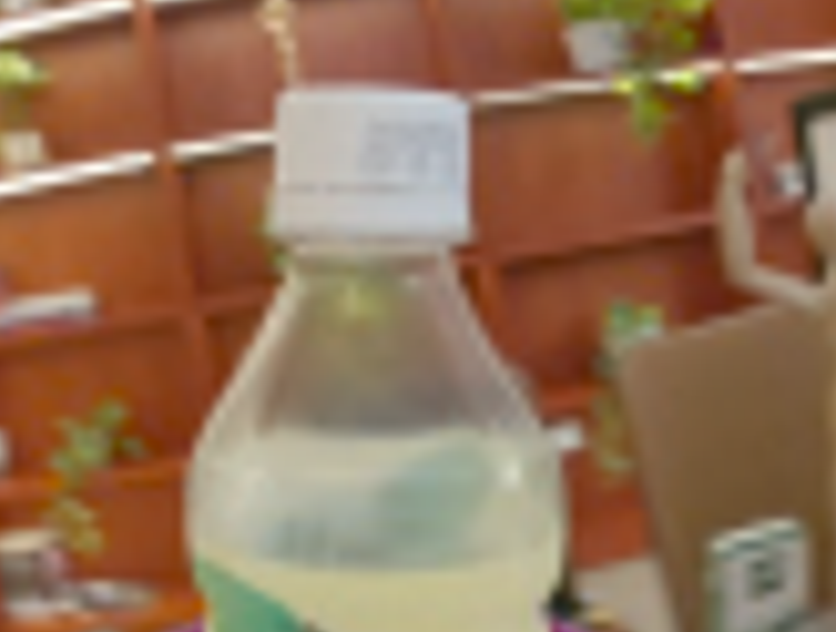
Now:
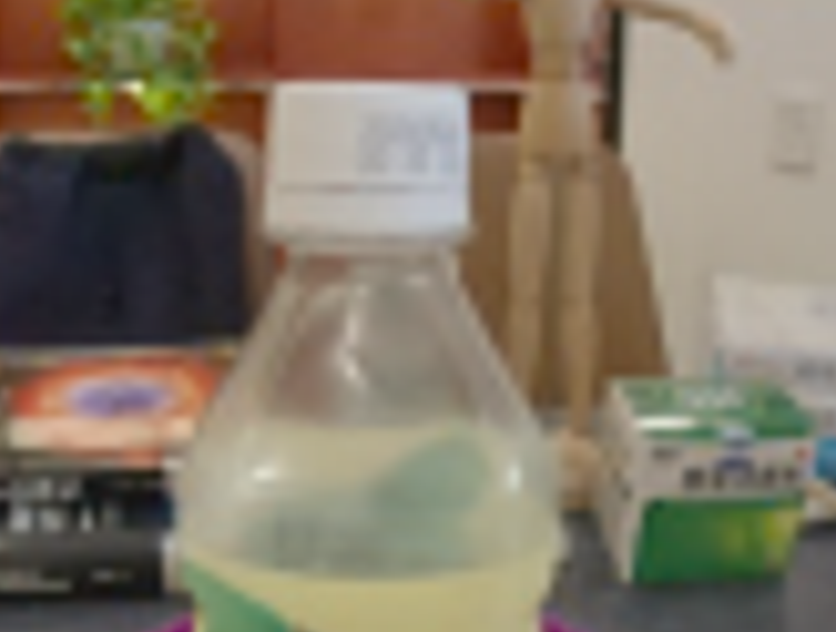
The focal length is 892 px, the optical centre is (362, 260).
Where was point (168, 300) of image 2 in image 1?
hidden
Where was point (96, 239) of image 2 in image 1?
hidden
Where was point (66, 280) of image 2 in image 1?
hidden
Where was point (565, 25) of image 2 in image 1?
out of view
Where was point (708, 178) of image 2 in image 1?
out of view
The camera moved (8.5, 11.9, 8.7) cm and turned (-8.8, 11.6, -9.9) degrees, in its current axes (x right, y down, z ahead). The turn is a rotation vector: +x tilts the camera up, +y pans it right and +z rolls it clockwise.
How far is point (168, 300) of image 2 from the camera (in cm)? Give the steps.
Match in image 1: hidden, so can't triangulate
Depth by eye ≈ 95.7 cm
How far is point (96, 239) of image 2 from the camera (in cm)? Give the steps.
Match in image 1: hidden, so can't triangulate
Depth by eye ≈ 96.6 cm
